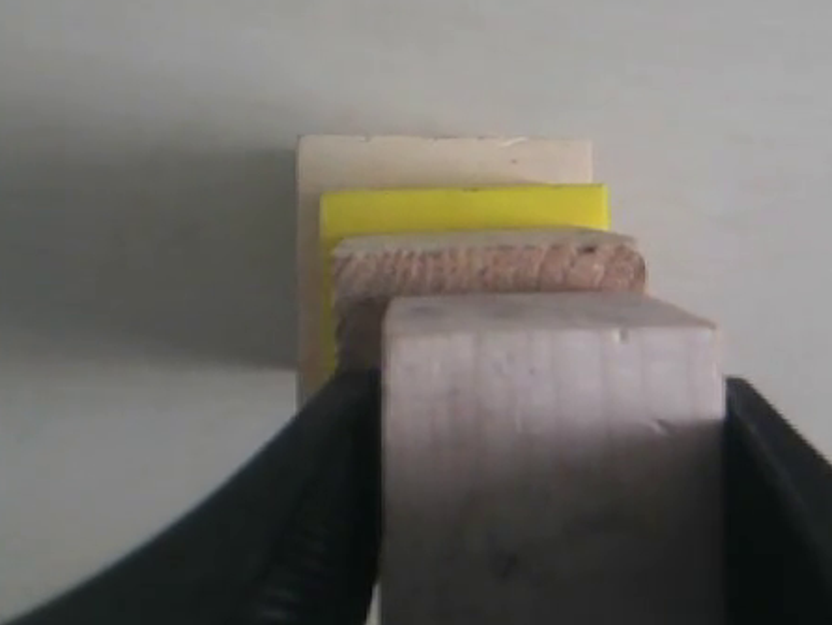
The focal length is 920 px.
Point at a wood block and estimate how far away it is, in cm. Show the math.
Pixel: (554, 418)
Endpoints: (384, 490), (718, 490)
Size in the image = 718 - 384 = 334 px
True size: about 3.7 cm
Depth = focal length * true size / size in the image = 920 * 3.7 / 334 = 10.2 cm
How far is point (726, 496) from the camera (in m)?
0.10
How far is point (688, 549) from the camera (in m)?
0.08
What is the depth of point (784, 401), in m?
0.35
